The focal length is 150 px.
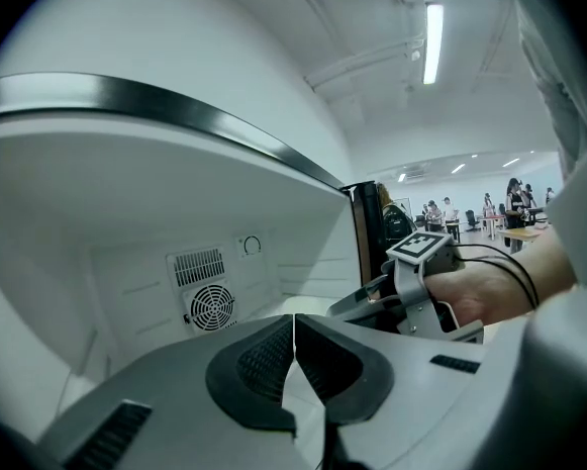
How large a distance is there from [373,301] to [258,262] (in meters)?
0.255

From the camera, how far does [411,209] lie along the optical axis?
393.7cm

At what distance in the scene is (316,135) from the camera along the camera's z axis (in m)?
1.180

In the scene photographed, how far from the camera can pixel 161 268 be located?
0.590 ft

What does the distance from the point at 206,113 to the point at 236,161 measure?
0.095 feet

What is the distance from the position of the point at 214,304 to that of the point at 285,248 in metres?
0.187

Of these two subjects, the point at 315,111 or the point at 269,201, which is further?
the point at 315,111

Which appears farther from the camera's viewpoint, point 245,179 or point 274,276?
point 274,276

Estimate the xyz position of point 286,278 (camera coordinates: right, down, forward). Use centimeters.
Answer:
(-1.7, 10.5, 35.7)

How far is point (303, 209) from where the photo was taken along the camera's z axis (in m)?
0.247

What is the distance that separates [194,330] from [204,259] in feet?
0.397

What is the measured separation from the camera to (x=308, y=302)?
1.090 ft

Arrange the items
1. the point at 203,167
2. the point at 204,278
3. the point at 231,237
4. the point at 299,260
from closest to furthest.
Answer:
the point at 203,167 < the point at 204,278 < the point at 231,237 < the point at 299,260

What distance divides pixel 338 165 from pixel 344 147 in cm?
83.5

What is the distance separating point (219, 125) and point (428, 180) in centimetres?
556.6

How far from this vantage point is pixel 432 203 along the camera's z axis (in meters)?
3.516

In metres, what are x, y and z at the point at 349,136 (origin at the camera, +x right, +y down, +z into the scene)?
(1.109, -1.987, 2.705)

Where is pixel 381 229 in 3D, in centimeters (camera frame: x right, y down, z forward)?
(16.5, -1.1, 26.5)

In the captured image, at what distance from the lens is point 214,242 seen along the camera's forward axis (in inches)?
10.33

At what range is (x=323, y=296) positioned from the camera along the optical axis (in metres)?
0.311

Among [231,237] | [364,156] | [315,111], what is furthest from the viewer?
[364,156]

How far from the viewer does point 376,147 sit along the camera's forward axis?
252.7cm

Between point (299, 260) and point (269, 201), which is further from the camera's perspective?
point (299, 260)
